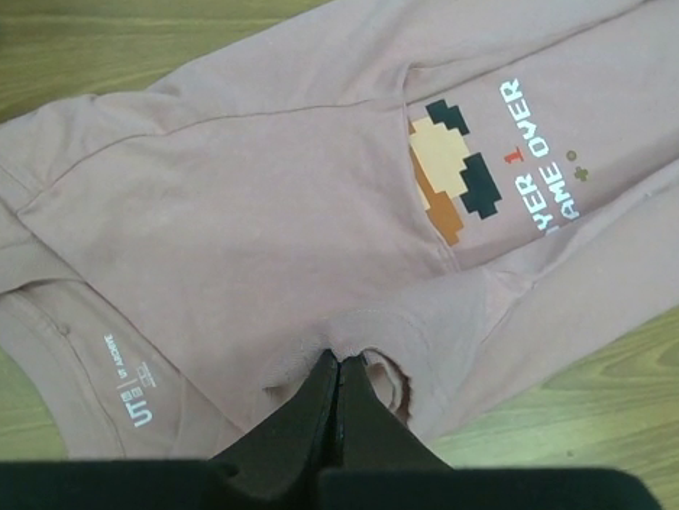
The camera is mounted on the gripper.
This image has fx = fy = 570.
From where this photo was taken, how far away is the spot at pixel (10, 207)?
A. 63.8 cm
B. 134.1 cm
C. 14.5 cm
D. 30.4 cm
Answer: D.
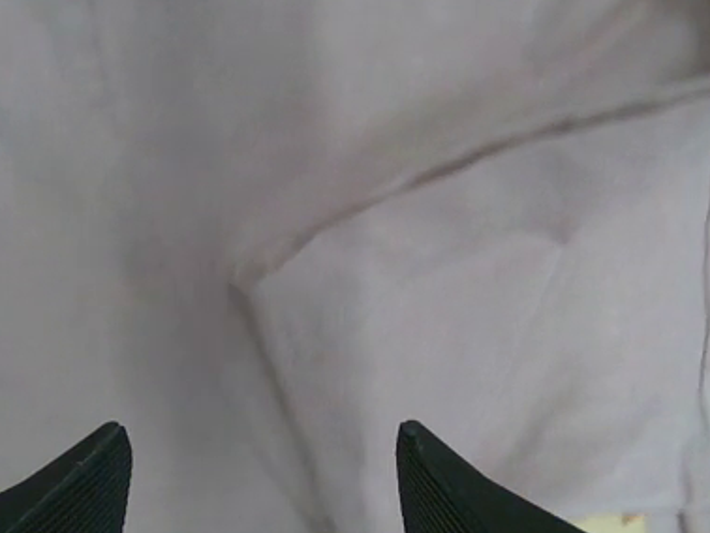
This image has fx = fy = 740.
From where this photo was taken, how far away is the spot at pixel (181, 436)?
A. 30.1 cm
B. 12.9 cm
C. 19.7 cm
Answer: C.
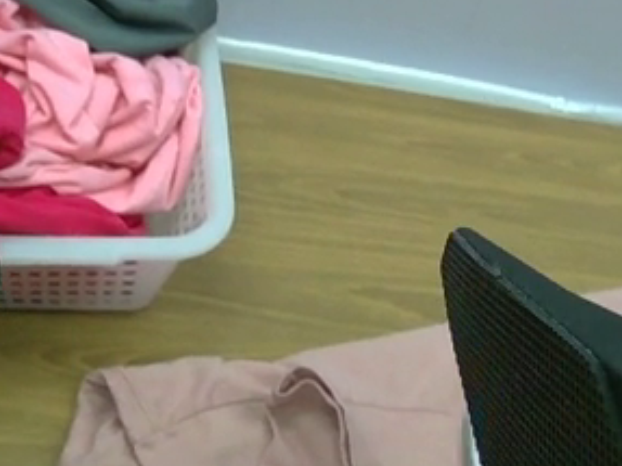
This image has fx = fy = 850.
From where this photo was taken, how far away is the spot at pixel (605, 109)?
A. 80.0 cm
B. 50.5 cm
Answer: A.
